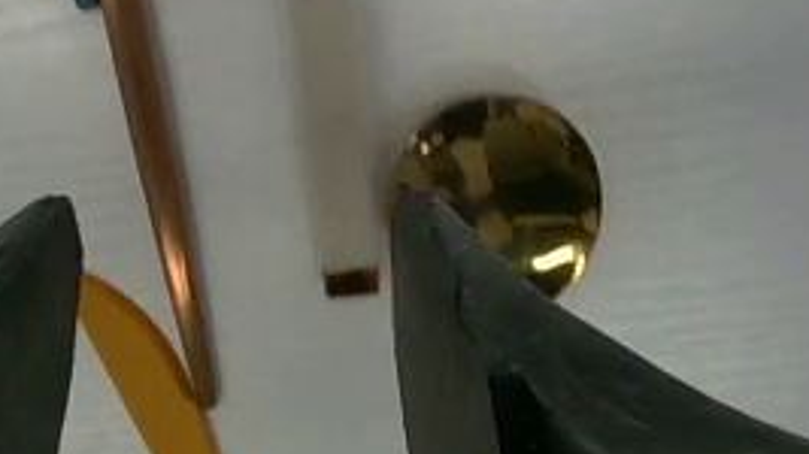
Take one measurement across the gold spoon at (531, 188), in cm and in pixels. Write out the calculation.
Actual size ≈ 3.7 cm
Edges: (431, 116), (596, 234)
Apparent size = √((596 - 431)² + (234 - 116)²) = 203 px
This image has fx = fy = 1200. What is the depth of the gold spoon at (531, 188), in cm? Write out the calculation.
Depth = focal length × actual size / apparent size = 1200 × 3.7 / 203 = 21.9 cm
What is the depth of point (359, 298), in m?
0.237
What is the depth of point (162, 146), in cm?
23.4
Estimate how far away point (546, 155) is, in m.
0.216
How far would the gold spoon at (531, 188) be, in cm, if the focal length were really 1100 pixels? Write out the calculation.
Depth = focal length × actual size / apparent size = 1100 × 3.7 / 203 = 20.0 cm
